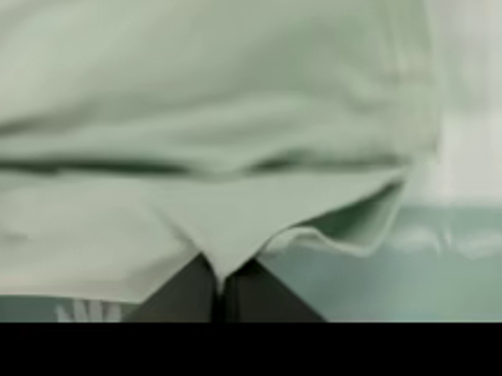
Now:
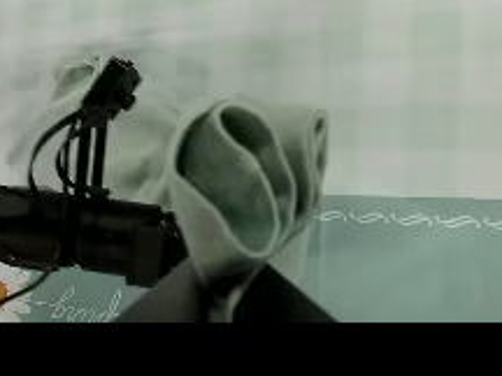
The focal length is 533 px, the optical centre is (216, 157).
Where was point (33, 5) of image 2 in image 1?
out of view
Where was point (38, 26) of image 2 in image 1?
out of view
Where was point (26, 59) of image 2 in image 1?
out of view
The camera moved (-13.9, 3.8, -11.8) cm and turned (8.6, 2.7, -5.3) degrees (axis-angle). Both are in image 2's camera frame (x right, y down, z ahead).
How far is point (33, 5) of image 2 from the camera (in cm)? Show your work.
Same point in image 1: out of view, so can't triangulate
Depth ≈ 65.6 cm
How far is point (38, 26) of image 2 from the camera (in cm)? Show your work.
Same point in image 1: out of view, so can't triangulate
Depth ≈ 64.8 cm
